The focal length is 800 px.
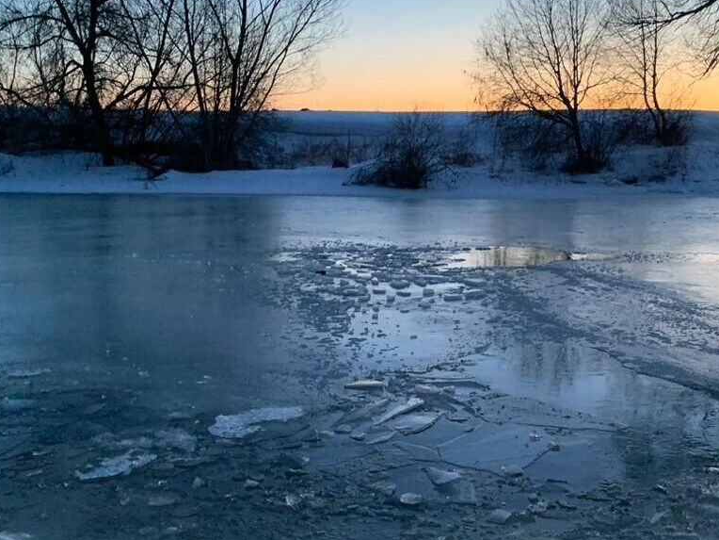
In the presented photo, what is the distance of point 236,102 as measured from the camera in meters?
28.3

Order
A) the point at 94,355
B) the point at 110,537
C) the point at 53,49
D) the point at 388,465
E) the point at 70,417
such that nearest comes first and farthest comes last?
1. the point at 110,537
2. the point at 388,465
3. the point at 70,417
4. the point at 94,355
5. the point at 53,49

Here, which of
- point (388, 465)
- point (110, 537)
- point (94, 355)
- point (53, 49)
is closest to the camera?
point (110, 537)

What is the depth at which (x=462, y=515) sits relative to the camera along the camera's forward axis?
3408 mm

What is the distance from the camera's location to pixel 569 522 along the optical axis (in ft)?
10.8

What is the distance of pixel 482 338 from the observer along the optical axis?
624 centimetres

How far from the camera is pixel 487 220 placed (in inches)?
636

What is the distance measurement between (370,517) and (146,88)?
25764 millimetres

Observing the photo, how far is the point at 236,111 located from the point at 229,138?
96 cm

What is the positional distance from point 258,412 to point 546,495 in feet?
6.17

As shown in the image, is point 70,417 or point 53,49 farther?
point 53,49

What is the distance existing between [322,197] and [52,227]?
30.4 ft

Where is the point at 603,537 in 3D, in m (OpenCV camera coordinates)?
(0.99, 1.08, 3.14)

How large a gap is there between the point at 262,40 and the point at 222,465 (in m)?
25.9

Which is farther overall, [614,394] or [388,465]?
[614,394]

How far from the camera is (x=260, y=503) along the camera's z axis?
359 centimetres

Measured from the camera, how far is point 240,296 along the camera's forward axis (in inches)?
320

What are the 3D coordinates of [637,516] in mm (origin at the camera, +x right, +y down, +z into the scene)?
(1183, 1053, 3299)

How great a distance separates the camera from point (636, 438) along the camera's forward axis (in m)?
4.12

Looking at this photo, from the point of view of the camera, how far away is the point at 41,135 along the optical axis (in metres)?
28.9

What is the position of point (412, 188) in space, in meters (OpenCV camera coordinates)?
(1.68, -2.56, 24.97)

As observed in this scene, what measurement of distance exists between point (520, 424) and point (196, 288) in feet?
16.2

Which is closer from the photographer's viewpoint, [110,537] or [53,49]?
[110,537]
